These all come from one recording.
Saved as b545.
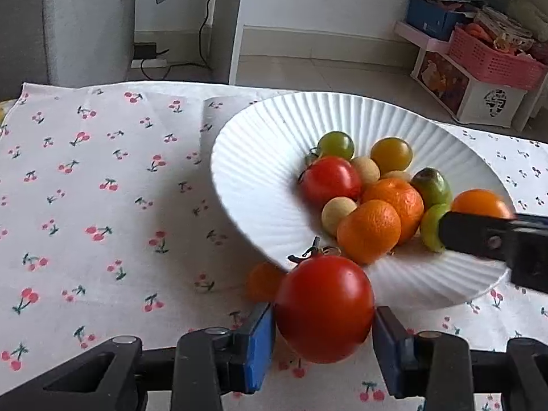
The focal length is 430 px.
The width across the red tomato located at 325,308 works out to 1.5 inches.
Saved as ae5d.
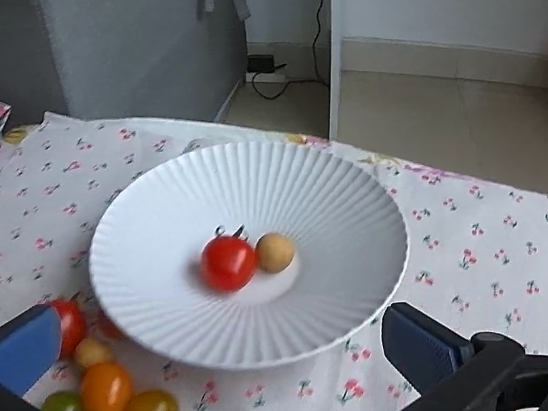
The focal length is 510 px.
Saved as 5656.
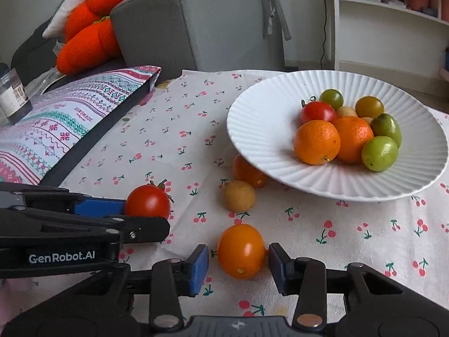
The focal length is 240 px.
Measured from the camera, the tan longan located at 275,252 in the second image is 13.5 inches away.
